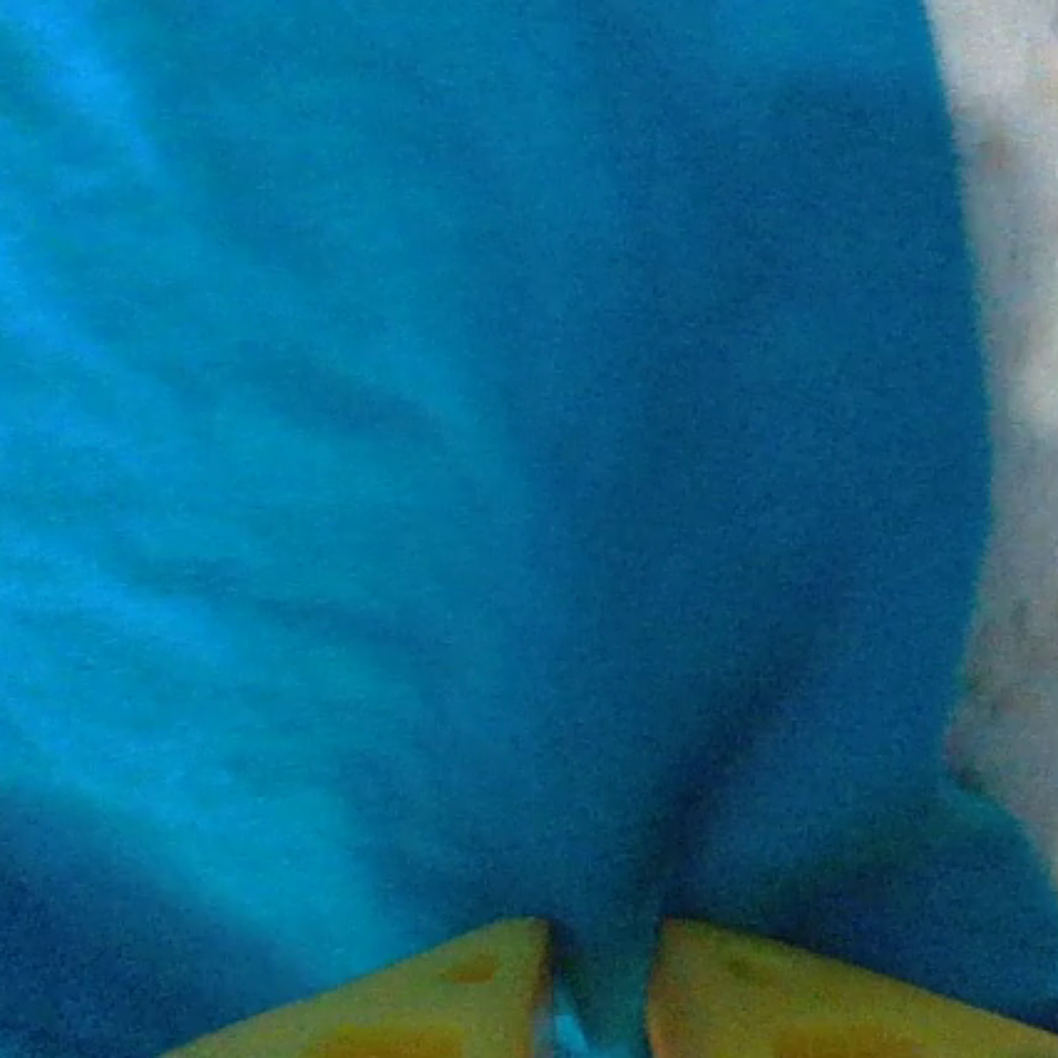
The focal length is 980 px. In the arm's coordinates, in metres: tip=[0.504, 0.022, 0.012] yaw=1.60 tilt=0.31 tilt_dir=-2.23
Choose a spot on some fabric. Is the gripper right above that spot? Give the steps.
Fabric: at (398, 458)
Spot straight below the gripper: (611, 967)
Error right in the picture ≈ -0.017 m
Error up in the picture ≈ 0.049 m
Picture right, in the arm's axes = (cos(yaw), sin(yaw)) = (cos(1.60), sin(1.60)) = (-0.029, 1.000)
Picture up, in the arm's axes = (-sin(yaw), cos(yaw)) = (-1.000, -0.029)
Move = error right * picture right + error up * picture up = -0.017 * (-0.029, 1.000) + 0.049 * (-1.000, -0.029) = (-0.049, -0.018) m
New position = tip + move = (0.504, 0.022) + (-0.049, -0.018) = (0.455, 0.004) m
Length of the move = sqrt((-0.049)^2 + (-0.018)^2) = 0.052 m
Lined up (within 0.02 m)? 0.052 >= 0.02, so no
